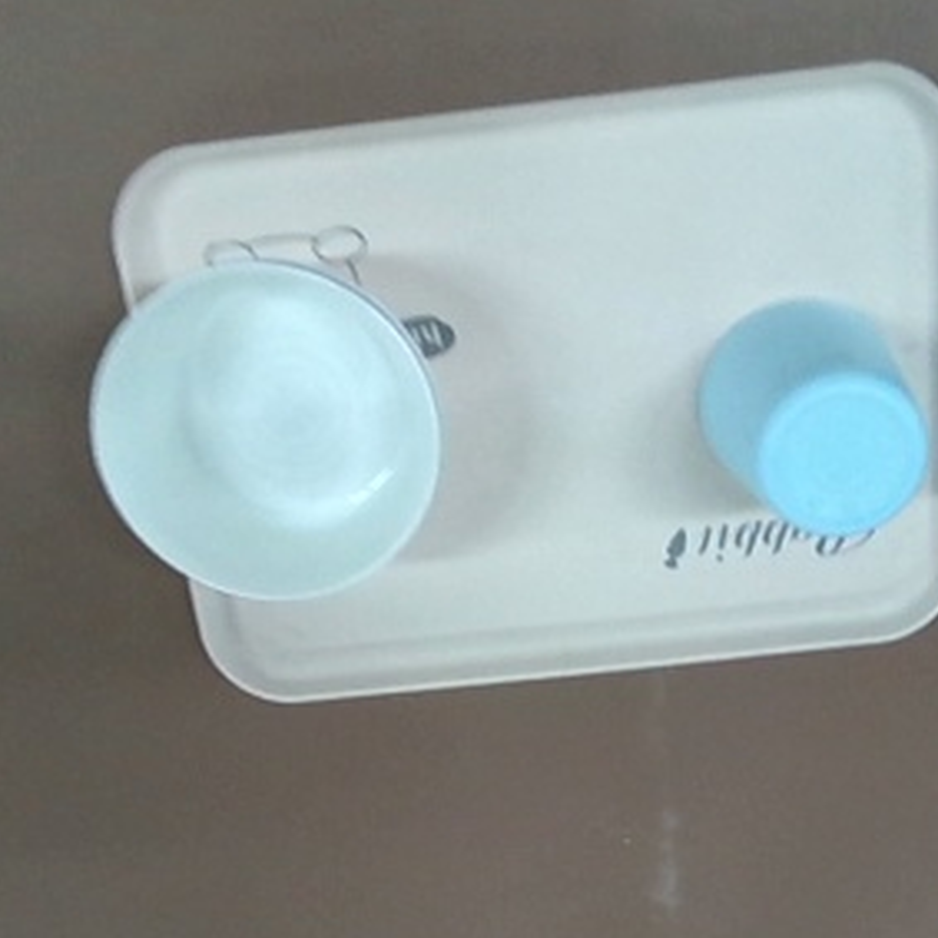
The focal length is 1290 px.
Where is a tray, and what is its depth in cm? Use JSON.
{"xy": [575, 240], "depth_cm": 47.2}
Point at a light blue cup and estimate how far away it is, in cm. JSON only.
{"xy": [810, 415], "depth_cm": 39.6}
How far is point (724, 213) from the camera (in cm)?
46.8
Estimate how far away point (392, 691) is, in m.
0.54
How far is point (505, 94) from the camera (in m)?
0.46
